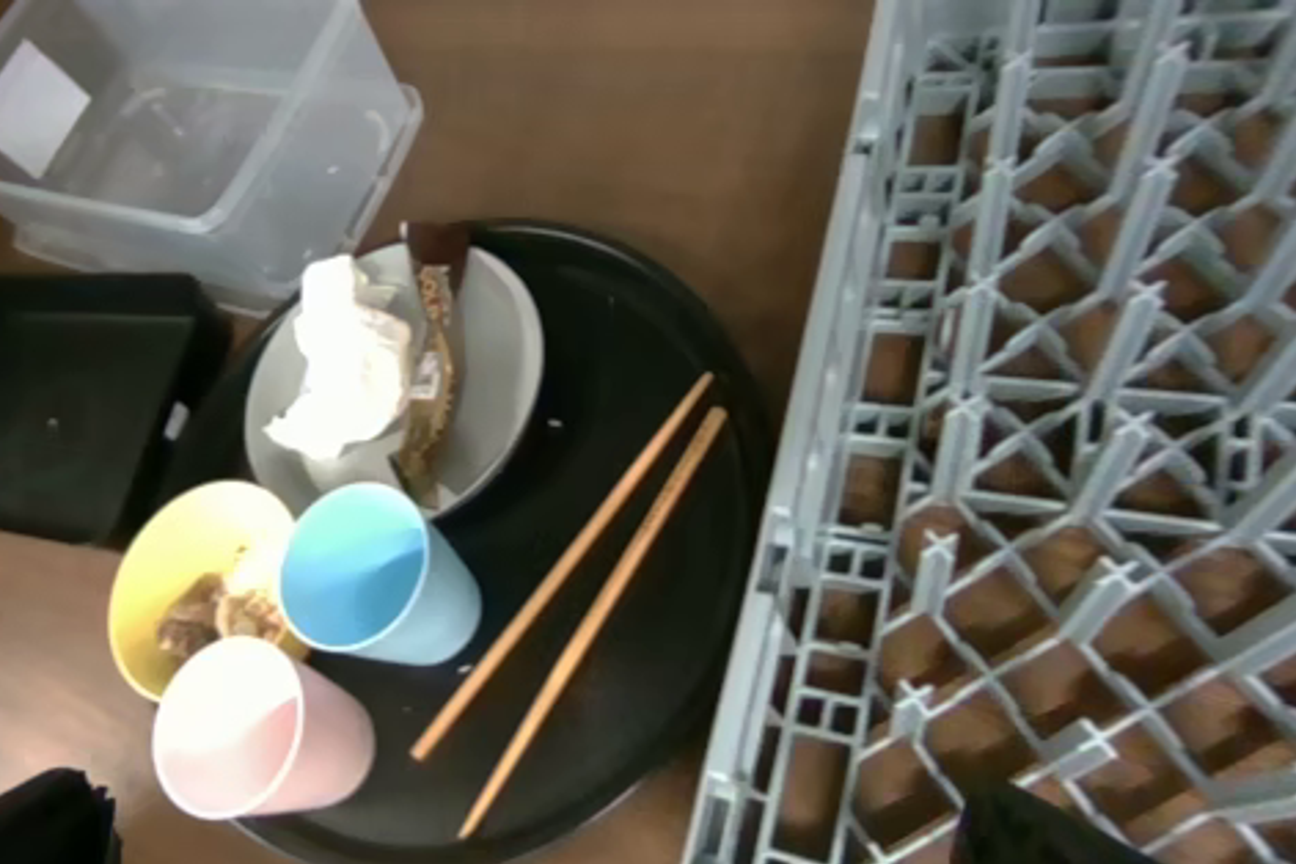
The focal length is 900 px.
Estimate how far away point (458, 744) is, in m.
0.435
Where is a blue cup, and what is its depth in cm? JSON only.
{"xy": [370, 592], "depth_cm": 43.7}
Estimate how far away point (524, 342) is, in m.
0.490
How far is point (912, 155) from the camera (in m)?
0.463
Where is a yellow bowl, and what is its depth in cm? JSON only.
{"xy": [221, 526], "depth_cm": 50.1}
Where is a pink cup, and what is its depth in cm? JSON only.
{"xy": [240, 741], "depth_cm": 40.9}
